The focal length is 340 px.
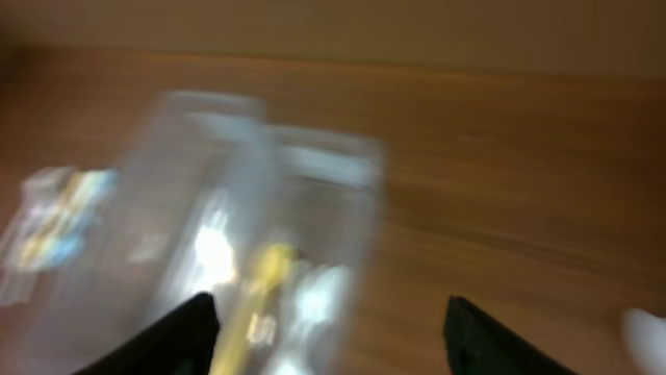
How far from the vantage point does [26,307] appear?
436 millimetres

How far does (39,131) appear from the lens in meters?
0.597

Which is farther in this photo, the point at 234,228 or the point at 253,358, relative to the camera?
the point at 234,228

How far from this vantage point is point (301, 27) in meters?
0.468

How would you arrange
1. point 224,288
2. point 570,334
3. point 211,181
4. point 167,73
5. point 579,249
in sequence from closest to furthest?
point 570,334 → point 579,249 → point 224,288 → point 211,181 → point 167,73

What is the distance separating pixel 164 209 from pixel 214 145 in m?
0.113

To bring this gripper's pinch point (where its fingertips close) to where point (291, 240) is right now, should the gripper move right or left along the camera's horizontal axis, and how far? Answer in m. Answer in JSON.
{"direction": "left", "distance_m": 0.044}

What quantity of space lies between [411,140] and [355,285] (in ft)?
0.628

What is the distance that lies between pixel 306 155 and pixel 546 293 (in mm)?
273

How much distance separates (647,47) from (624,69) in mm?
32

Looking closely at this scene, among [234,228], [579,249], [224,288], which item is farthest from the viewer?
[234,228]

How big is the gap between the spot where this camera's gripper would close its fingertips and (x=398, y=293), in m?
0.271

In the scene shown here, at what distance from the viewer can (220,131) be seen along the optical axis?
458mm

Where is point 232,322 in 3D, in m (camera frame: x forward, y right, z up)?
(0.369, -0.106, -0.149)

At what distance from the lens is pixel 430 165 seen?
1.318 ft

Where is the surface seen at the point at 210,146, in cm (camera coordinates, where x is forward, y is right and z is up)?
(49.2, -17.4, 5.9)

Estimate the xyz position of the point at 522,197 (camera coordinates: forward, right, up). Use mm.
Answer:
(361, 208, -12)

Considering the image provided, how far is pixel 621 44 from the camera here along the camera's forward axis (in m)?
0.357

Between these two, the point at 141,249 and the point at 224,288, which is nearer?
the point at 224,288

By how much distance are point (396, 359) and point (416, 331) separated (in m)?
0.032

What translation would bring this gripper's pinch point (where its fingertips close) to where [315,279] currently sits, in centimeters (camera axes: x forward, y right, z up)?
(27.3, -1.5, -6.6)

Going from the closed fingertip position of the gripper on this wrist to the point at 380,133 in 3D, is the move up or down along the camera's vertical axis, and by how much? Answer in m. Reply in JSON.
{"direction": "up", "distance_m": 0.103}

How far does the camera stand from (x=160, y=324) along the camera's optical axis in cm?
7.2

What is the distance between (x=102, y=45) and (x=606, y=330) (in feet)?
2.895

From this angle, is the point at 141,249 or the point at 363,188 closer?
the point at 363,188

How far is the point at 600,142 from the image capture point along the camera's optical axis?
36.9 centimetres

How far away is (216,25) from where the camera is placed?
0.514m
